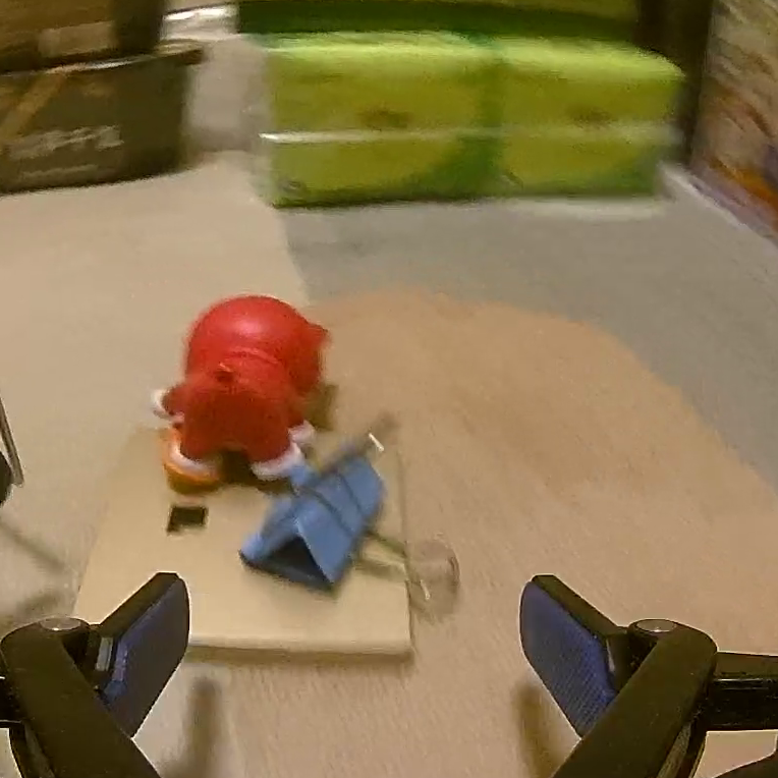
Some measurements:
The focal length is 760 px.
Between the blue metal binder clip at <321, 526> and the round tan rug at <609, 435>, what's the distance? Answer in mm. Format: JSON
Answer: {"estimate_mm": 122}
How far does the camera sit from the thin square wooden board at <254, 587>? Answer in mm. Format: JSON
Answer: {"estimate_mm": 193}
Could you tell me whether the blue metal binder clip at <321, 526> would fit into a gap 10 mm wide? Format: JSON
Answer: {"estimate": false}
Checking: how far is the blue metal binder clip at <321, 526> from my camera right now? Answer in mm. Format: JSON
Answer: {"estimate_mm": 194}
